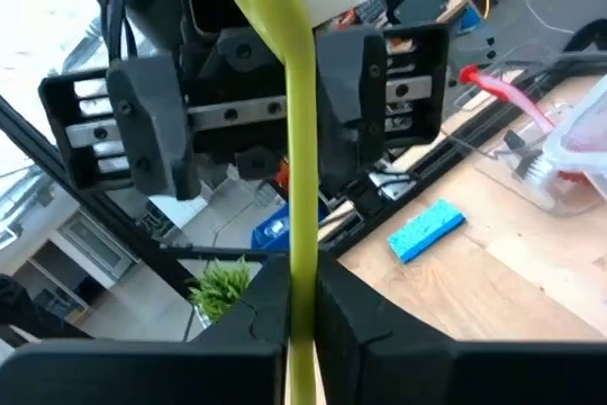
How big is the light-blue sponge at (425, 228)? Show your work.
True size ≈ 10.2 cm
Edge pixels: (395, 251), (454, 208)
Size in pixels = sqrt((454 - 395)^2 + (251 - 208)^2) = 73 px
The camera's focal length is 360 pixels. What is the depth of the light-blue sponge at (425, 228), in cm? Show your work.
Distance = focal length * true size / size in pixels = 360 * 10.2 / 73 = 50.3 cm
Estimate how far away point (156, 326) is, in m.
3.858
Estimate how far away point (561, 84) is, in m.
0.572
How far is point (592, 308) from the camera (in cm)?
30.2
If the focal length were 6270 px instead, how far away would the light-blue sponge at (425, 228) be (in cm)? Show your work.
Distance = focal length * true size / size in pixels = 6270 * 10.2 / 73 = 876.1 cm
